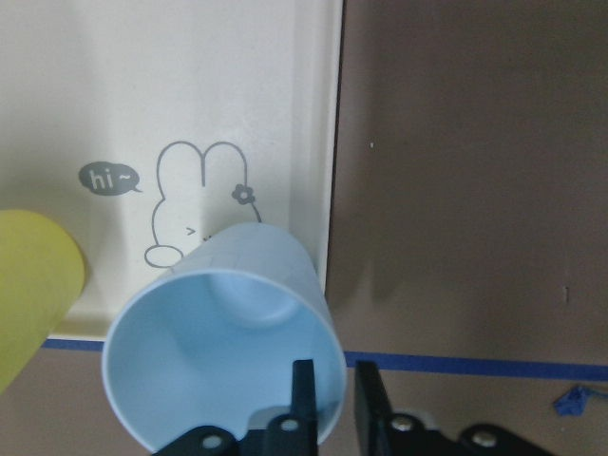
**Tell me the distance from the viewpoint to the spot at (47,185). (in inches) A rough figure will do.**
8

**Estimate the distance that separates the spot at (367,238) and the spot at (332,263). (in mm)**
21

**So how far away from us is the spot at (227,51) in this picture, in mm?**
188

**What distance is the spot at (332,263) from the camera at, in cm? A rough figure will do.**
22

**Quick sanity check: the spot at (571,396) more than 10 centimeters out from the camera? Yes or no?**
yes

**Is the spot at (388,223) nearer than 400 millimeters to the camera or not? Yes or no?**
yes

